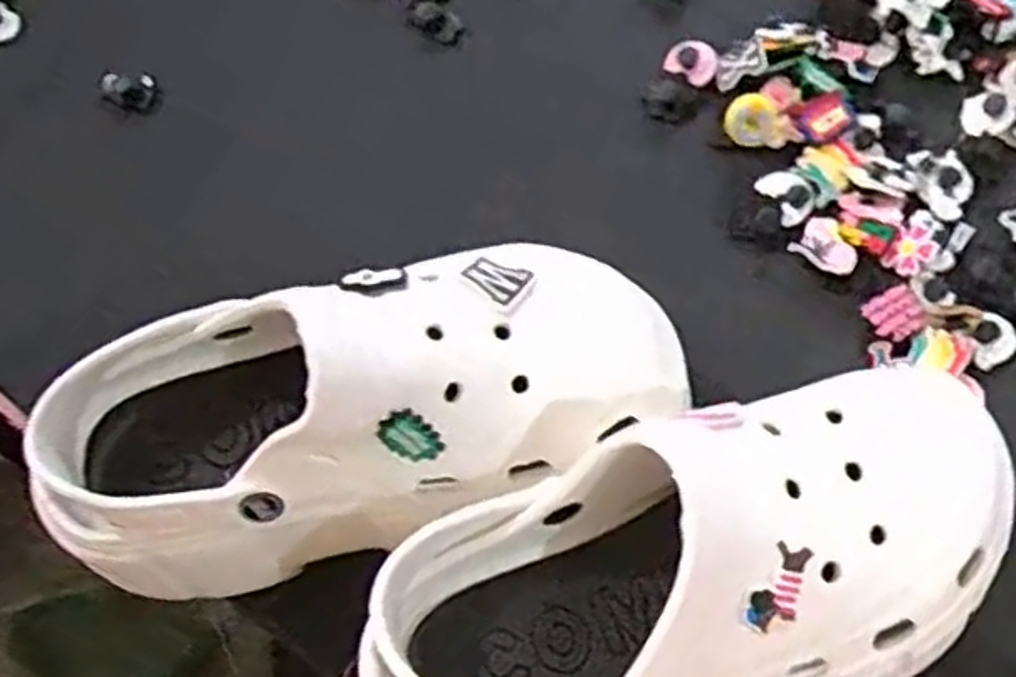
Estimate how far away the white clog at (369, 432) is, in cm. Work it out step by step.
Endpoints: (34, 512), (662, 307)
Actual size ~ 24.8 cm
Size in pixels = sqrt((662 - 34)**2 + (512 - 307)**2) = 661 px
Focal length ~ 990 px
Distance = focal length * actual size / size in pixels = 990 * 24.8 / 661 = 37.1 cm
